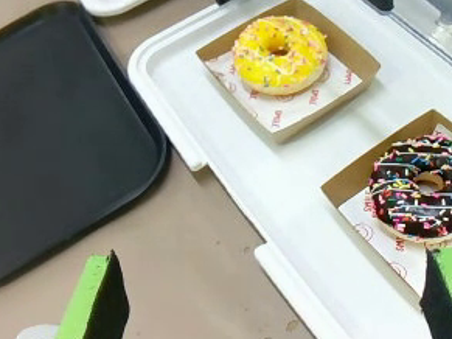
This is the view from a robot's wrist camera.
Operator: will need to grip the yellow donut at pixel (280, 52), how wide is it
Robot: 9.4cm
